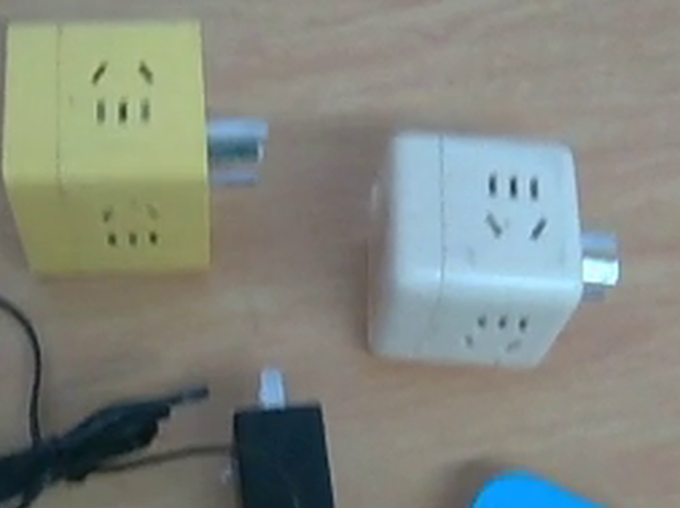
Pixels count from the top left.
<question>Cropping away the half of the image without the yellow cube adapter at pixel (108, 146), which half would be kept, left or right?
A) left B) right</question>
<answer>A</answer>
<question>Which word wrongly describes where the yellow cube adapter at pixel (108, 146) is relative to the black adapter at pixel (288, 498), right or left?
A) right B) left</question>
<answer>A</answer>
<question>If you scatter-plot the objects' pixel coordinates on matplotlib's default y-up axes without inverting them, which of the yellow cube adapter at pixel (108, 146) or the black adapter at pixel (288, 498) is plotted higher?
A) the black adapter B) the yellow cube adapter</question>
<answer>A</answer>
